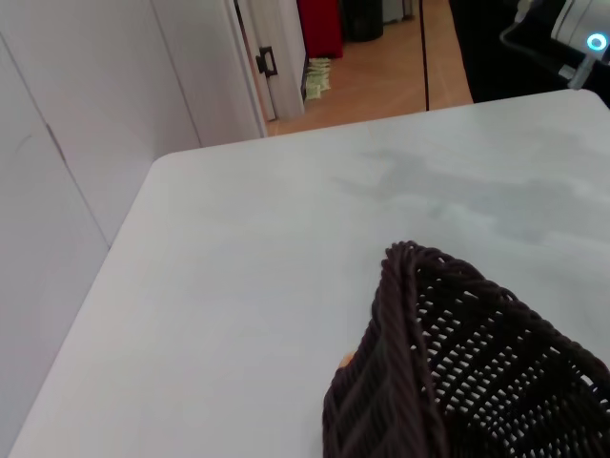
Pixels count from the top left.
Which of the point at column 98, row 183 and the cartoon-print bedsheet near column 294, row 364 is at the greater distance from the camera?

I'd need a view that shows the cartoon-print bedsheet, and this one doesn't.

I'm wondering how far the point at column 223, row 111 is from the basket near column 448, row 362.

approx 1007 millimetres

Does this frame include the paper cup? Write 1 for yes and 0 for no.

0

